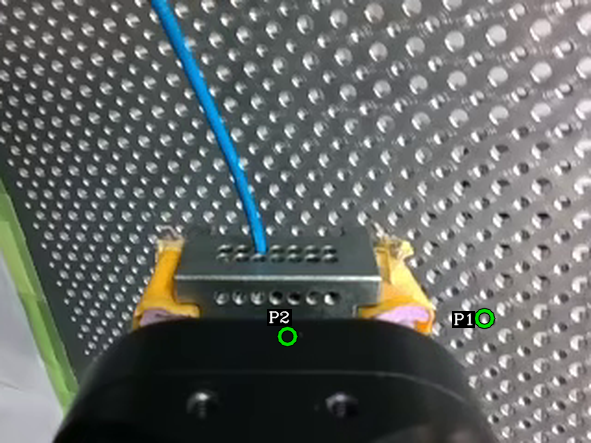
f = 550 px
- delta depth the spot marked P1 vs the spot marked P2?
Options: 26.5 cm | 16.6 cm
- 26.5 cm
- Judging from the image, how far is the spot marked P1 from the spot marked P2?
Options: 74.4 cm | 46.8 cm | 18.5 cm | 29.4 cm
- 29.4 cm
